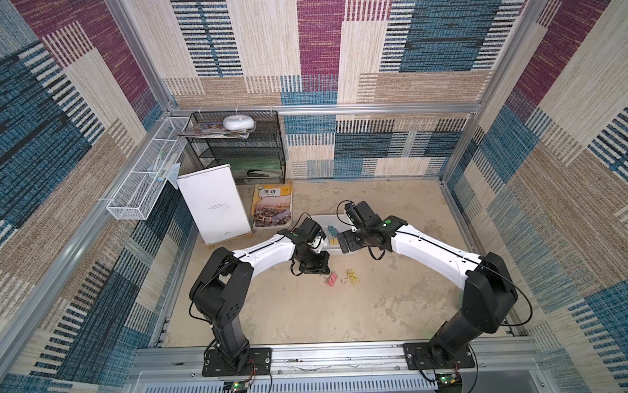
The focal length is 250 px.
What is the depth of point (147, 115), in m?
0.844
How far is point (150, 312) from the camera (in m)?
0.840
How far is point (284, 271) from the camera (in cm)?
93.5
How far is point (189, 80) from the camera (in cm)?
87.8
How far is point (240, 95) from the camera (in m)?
0.924
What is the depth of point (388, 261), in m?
0.952
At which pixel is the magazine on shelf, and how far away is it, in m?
(217, 130), 0.917 m
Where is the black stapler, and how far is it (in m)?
(253, 172), 1.124 m
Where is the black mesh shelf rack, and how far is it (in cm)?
(257, 159), 111.5 cm
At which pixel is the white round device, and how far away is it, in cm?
(239, 122), 87.7 cm
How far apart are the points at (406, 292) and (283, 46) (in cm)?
92.5
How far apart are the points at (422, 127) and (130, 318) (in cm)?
125.3
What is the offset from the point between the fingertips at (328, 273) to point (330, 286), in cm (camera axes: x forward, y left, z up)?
0.5, -0.7, -4.9
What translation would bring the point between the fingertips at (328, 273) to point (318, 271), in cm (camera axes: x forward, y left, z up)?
-7.3, 3.6, 2.6
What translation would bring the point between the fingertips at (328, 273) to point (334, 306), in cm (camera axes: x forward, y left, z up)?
-1.2, -2.1, -11.1
